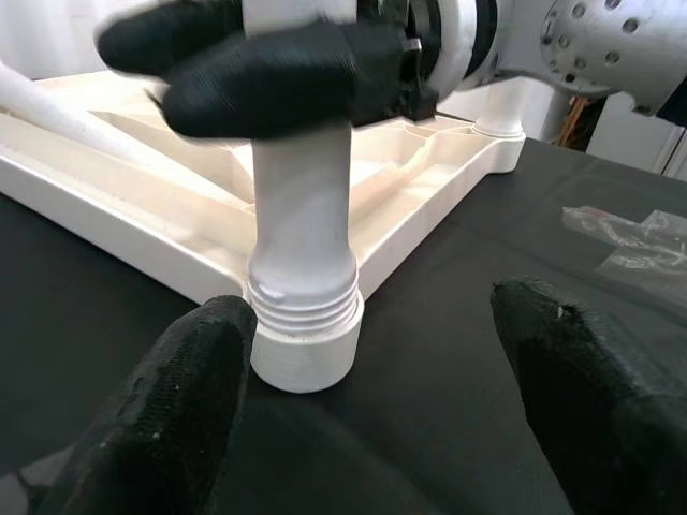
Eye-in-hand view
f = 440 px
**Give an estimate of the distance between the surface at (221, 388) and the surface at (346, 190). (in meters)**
0.107 metres

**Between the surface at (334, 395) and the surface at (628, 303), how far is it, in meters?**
0.239 metres

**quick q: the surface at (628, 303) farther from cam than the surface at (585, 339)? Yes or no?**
yes

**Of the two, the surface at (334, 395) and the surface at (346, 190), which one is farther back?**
the surface at (334, 395)

